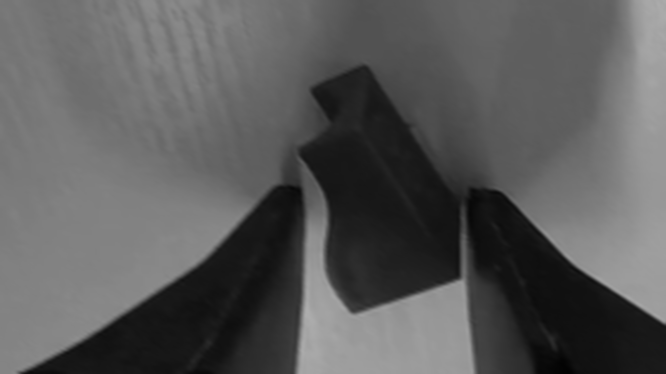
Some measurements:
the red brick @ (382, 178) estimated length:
0.04 meters
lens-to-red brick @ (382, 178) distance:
0.13 meters
